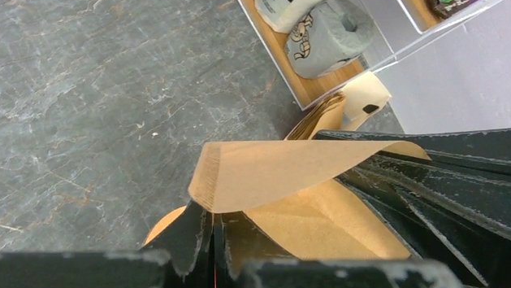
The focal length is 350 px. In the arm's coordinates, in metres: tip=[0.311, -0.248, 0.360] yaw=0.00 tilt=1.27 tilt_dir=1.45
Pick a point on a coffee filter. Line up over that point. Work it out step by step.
Coffee filter: at (275, 172)
Going straight down, the gripper lands at: (116, 249)
Error right in the picture ≈ 0.012 m
Error up in the picture ≈ -0.001 m
Picture right, in the arm's axes = (cos(yaw), sin(yaw)) = (cos(0.00), sin(0.00)) = (1.000, 0.000)
Picture up, in the arm's axes = (-sin(yaw), cos(yaw)) = (0.000, 1.000)
Move = error right × picture right + error up × picture up = 0.012 × (1.000, 0.000) + (-0.001) × (0.000, 1.000) = (0.012, -0.001) m
New position = tip + move = (0.311, -0.248) + (0.012, -0.001) = (0.323, -0.249) m
Length of the move = √(0.012² + (-0.001)²) = 0.012 m
Lined up to begin with (within 0.02 m)? 0.012 < 0.02, so yes
